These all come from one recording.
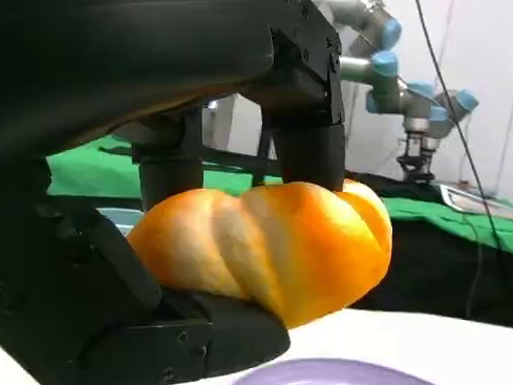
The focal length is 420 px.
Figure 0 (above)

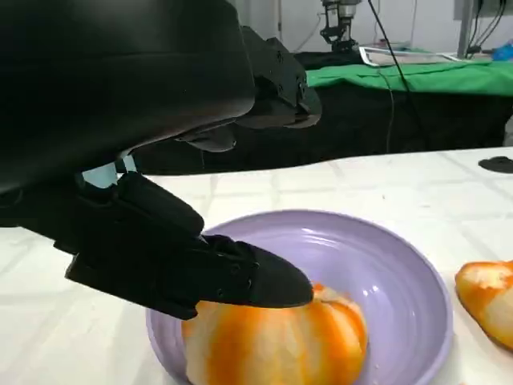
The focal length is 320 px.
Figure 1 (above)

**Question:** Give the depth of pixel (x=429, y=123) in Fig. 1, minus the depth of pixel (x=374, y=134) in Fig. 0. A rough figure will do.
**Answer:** -1.3 m.

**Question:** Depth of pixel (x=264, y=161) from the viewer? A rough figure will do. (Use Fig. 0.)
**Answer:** Around 0.8 m.

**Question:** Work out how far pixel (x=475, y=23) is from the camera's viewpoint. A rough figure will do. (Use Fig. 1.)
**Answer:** Around 1.1 m.

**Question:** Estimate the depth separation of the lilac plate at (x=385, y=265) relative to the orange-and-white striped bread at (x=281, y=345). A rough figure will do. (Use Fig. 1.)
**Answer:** Around 0.1 m.

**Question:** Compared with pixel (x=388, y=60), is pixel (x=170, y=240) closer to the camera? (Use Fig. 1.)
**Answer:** Yes.

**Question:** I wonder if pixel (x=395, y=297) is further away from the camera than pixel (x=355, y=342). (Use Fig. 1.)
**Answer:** Yes.

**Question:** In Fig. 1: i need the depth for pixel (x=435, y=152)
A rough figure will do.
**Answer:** Around 0.5 m.

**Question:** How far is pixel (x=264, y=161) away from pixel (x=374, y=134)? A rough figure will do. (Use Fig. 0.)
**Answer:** Around 1.3 m.

